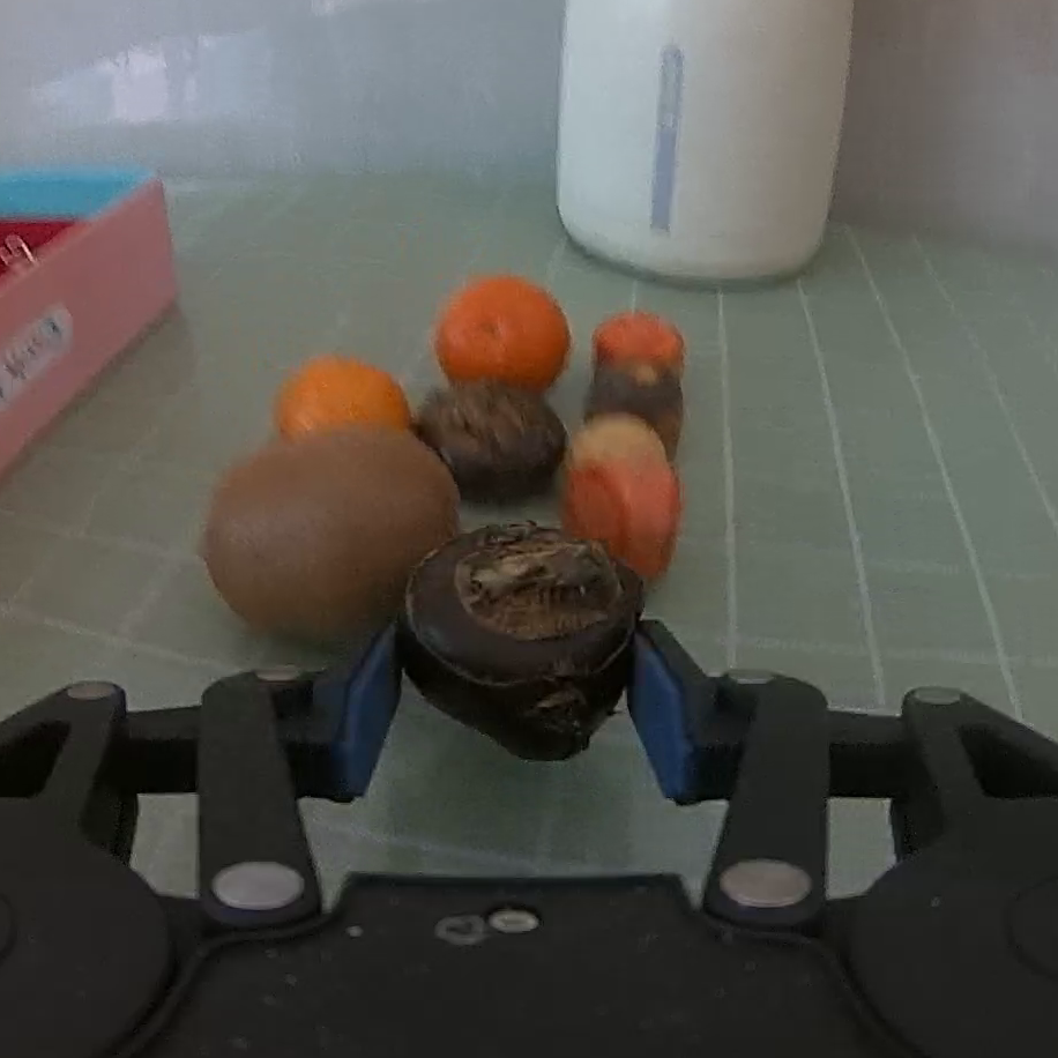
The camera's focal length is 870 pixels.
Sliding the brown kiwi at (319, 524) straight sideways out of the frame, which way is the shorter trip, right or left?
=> Left
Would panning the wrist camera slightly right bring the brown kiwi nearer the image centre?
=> No
